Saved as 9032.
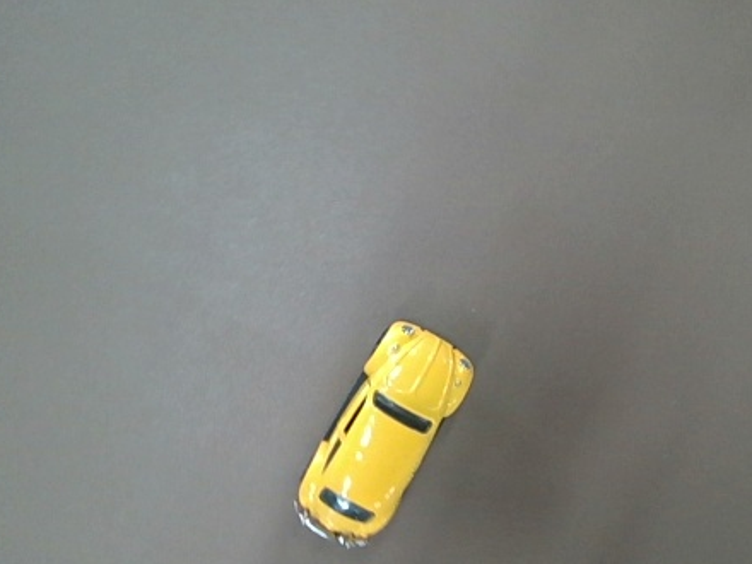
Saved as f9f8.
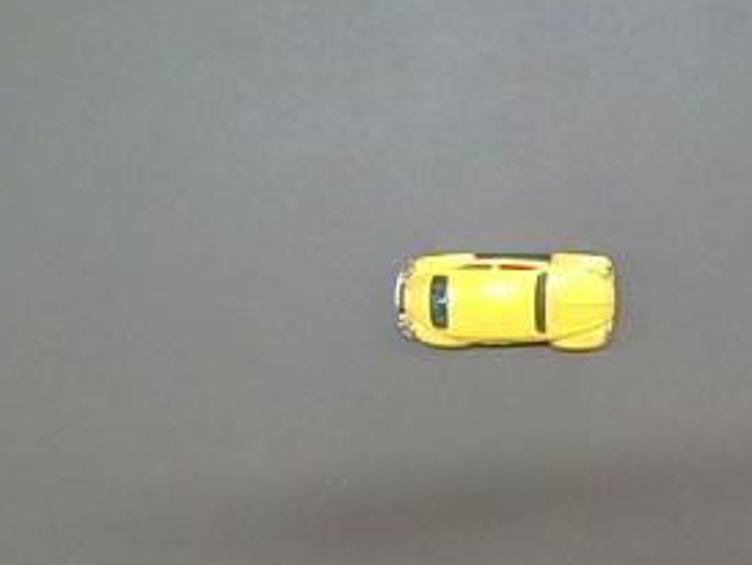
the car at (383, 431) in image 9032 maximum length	0.11 m
